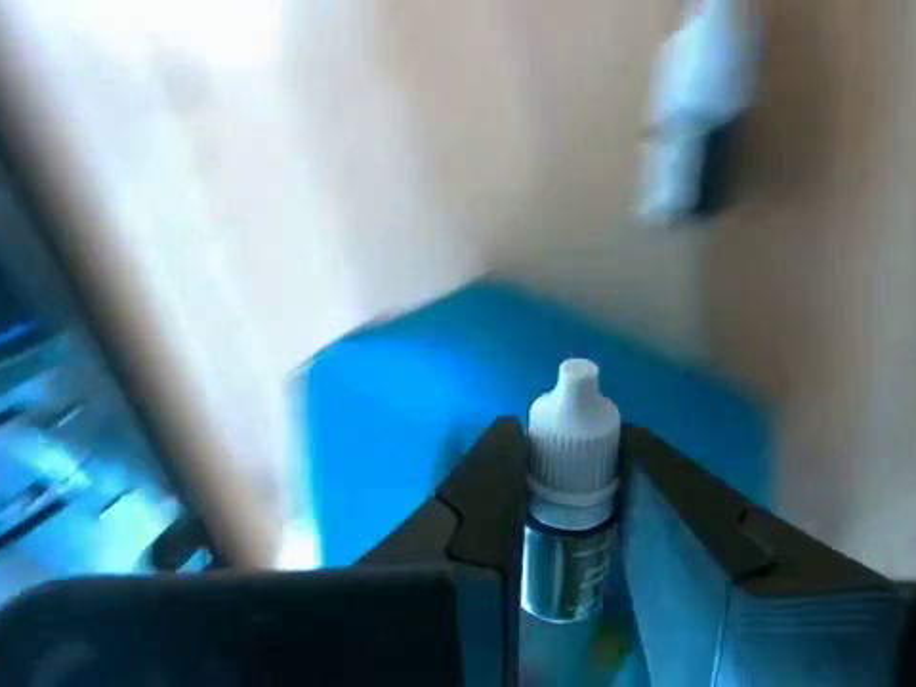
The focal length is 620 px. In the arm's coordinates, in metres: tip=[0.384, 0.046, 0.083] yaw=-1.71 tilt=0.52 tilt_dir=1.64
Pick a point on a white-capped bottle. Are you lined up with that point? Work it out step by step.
White-capped bottle: pixel (569, 500)
Going straight down, the gripper lands at: (704, 313)
Error right in the picture ~ 0.005 m (measured in the arm's xy plane; from this camera angle, the point appears left of the landing spot)
Error up in the picture ~ 0.006 m (measured in the arm's xy plane; from this camera angle, the point appears below the landing spot)
Picture right, in the arm's axes = (cos(yaw), sin(yaw)) = (cos(-1.71), sin(-1.71)) = (-0.139, -0.990)
Picture up, in the arm's axes = (-sin(yaw), cos(yaw)) = (0.990, -0.139)
Move = error right * picture right + error up * picture up = 0.005 * (-0.139, -0.990) + 0.006 * (0.990, -0.139) = (0.005, -0.006) m
New position = tip + move = (0.384, 0.046) + (0.005, -0.006) = (0.389, 0.040) m
Length of the move = sqrt(0.005**2 + (-0.006)**2) = 0.008 m
Lined up (within 0.02 m)? 0.008 < 0.02, so yes
